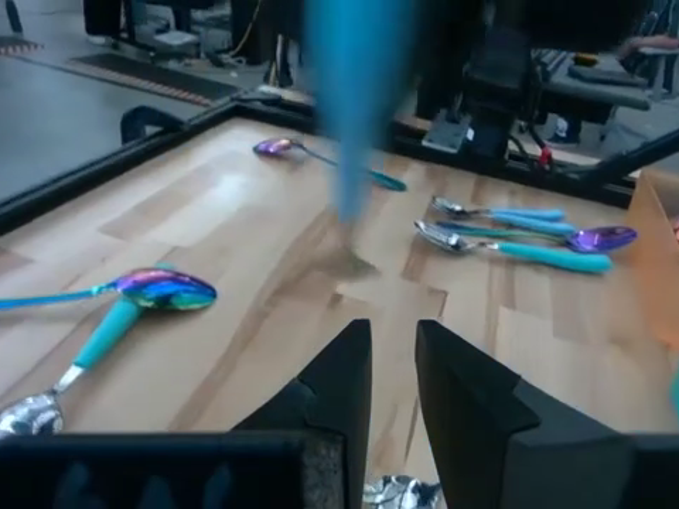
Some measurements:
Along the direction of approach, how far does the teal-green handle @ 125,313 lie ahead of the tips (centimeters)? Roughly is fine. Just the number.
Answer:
18
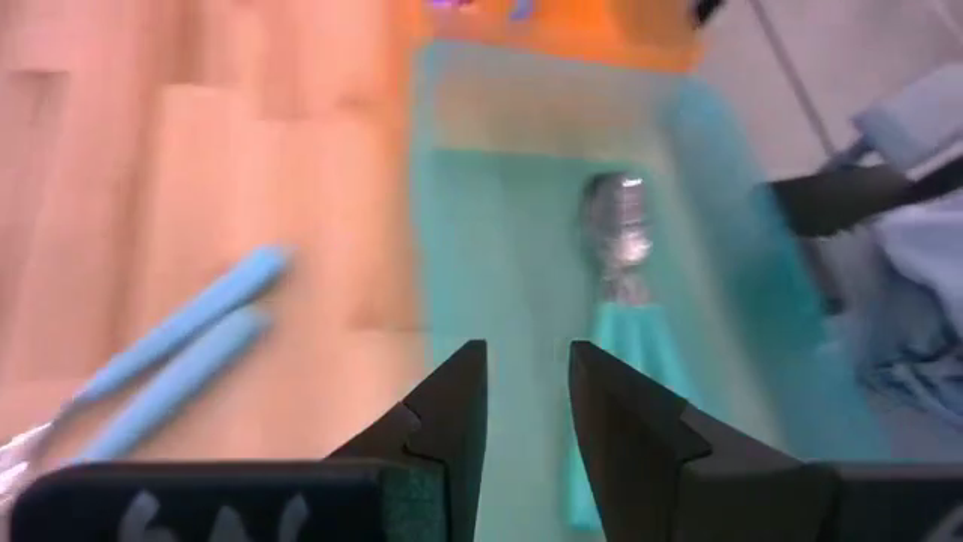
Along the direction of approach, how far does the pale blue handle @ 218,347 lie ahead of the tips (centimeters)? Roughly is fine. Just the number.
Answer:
8
